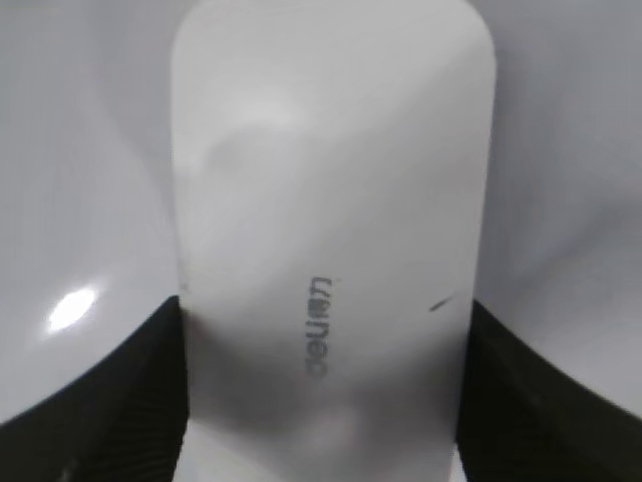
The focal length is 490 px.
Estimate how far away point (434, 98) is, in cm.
8.8
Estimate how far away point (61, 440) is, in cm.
6.7
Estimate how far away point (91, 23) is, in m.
0.12
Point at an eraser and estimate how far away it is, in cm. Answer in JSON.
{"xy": [331, 221], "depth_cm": 9.2}
